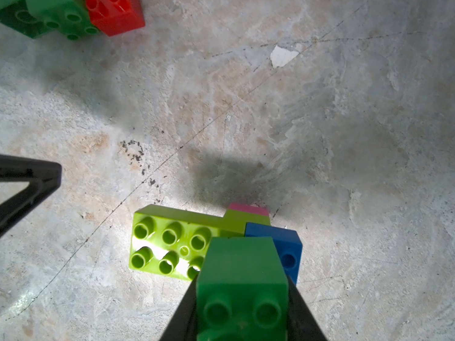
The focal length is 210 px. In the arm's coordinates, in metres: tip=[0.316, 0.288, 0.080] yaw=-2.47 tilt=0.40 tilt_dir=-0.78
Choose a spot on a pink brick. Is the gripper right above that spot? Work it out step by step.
Pink brick: at (248, 209)
Spot straight below the gripper: (238, 285)
Offset right in the picture ≈ 0.004 m
Offset up in the picture ≈ 0.018 m
Picture right, in the arm's axes = (cos(yaw), sin(yaw)) = (cos(-2.47), sin(-2.47)) = (-0.783, -0.622)
Picture up, in the arm's axes = (-sin(yaw), cos(yaw)) = (0.622, -0.783)
Move = offset right × picture right + offset up × picture up = 0.004 × (-0.783, -0.622) + 0.018 × (0.622, -0.783) = (0.008, -0.017) m
Target = tip + move = (0.316, 0.288) + (0.008, -0.017) = (0.324, 0.271) m
Length of the move = √(0.008² + (-0.017)²) = 0.019 m
Lined up (within 0.02 m)? 0.019 < 0.02, so yes
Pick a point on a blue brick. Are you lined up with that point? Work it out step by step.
Blue brick: at (287, 250)
Spot straight below the gripper: (238, 285)
Offset right in the picture ≈ 0.026 m
Offset up in the picture ≈ 0.006 m
Picture right, in the arm's axes = (cos(yaw), sin(yaw)) = (cos(-2.47), sin(-2.47)) = (-0.783, -0.622)
Picture up, in the arm's axes = (-sin(yaw), cos(yaw)) = (0.622, -0.783)
Move = offset right × picture right + offset up × picture up = 0.026 × (-0.783, -0.622) + 0.006 × (0.622, -0.783) = (-0.017, -0.021) m
Target = tip + move = (0.316, 0.288) + (-0.017, -0.021) = (0.299, 0.267) m
Length of the move = √((-0.017)² + (-0.021)²) = 0.027 m
Lined up (within 0.02 m)? 0.027 ≥ 0.02, so no
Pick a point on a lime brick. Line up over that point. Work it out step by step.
Lime brick: at (167, 241)
Spot straight below the gripper: (238, 285)
Offset right in the picture ≈ -0.042 m
Offset up in the picture ≈ 0.010 m
Picture right, in the arm's axes = (cos(yaw), sin(yaw)) = (cos(-2.47), sin(-2.47)) = (-0.783, -0.622)
Picture up, in the arm's axes = (-sin(yaw), cos(yaw)) = (0.622, -0.783)
Move = offset right × picture right + offset up × picture up = -0.042 × (-0.783, -0.622) + 0.010 × (0.622, -0.783) = (0.039, 0.018) m
Target = tip + move = (0.316, 0.288) + (0.039, 0.018) = (0.355, 0.306) m
Length of the move = √(0.039² + 0.018²) = 0.043 m
Already lined up (within 0.02 m)? 0.043 ≥ 0.02, so no
